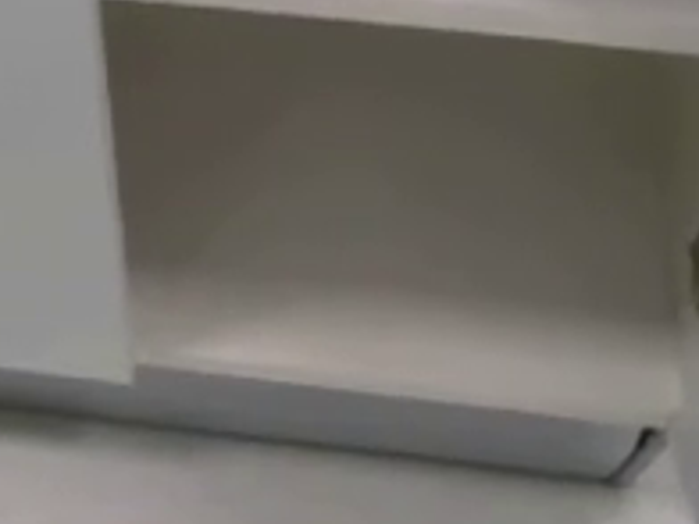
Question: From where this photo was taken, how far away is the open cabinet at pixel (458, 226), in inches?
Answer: 34.5 inches

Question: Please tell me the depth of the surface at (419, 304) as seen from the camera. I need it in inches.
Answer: 32.4 inches

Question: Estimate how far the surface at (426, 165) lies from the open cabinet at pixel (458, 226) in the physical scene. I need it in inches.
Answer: 2.7 inches

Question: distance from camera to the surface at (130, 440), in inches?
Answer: 34.0 inches

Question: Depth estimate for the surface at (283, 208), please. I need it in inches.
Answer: 34.7 inches

